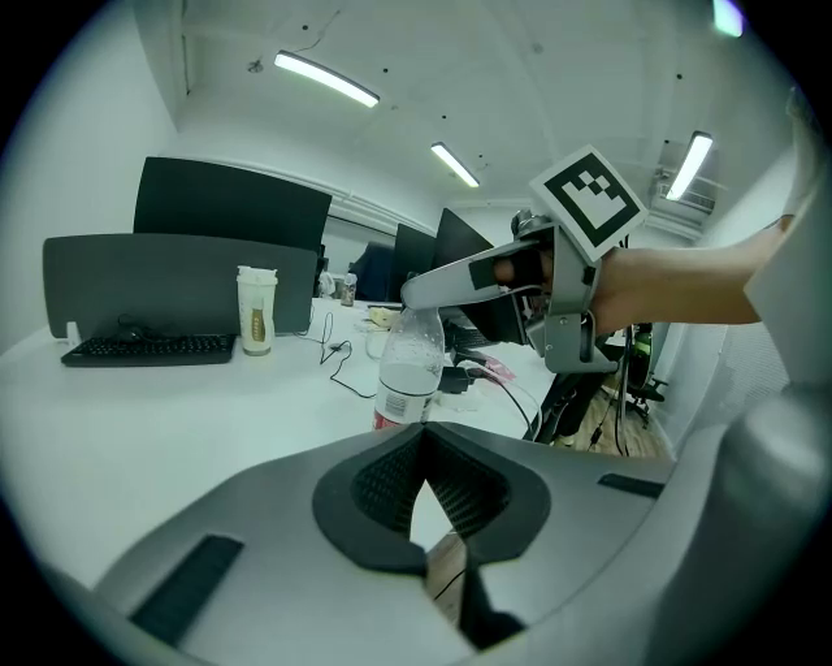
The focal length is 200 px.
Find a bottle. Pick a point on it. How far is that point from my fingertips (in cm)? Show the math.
Where the fingertips would meet: at (433, 421), depth ≈ 11.0 cm
Bottle: at (412, 370), depth ≈ 17.9 cm
Ahead = object depth - fingertip depth = 17.9 - 11.0 = 6.9 cm
Right of the fingertips ≈ -1.4 cm
Down from the fingertips ≈ -1.7 cm
Straight-line distance = sqrt(ahead^2 + right^2 + down^2) = sqrt(6.9^2 + (-1.4)^2 + (-1.7)^2) = 7.2 cm
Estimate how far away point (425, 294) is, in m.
0.152
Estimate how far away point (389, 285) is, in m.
0.894
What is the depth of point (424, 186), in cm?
349.4
